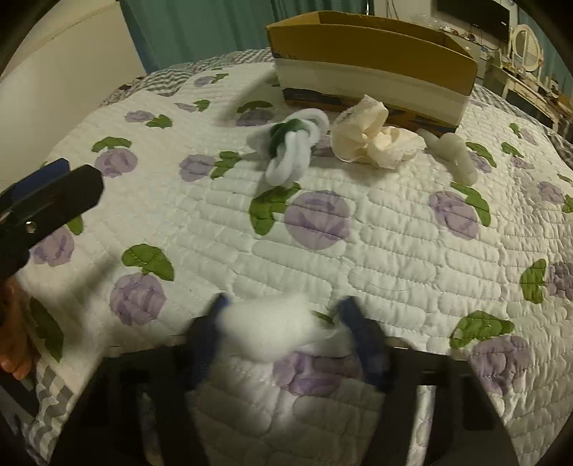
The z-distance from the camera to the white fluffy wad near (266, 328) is 99 millimetres.
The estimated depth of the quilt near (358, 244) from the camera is 134 millimetres.
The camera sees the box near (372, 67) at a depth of 153 millimetres.
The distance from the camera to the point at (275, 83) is 289 millimetres.
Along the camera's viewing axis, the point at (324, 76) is 185 millimetres out.
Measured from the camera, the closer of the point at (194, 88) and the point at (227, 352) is the point at (227, 352).
